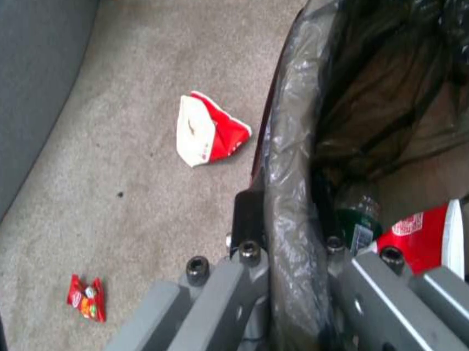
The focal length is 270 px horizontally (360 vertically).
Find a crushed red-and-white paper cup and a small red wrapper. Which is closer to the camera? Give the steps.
Crushed red-and-white paper cup: at (210, 134), depth ≈ 51.4 cm
Small red wrapper: at (86, 299), depth ≈ 45.2 cm
Compare the depths: 45.2 < 51.4
Answer: small red wrapper
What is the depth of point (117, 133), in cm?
60.0
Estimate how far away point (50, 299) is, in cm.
46.9
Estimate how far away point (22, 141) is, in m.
0.538
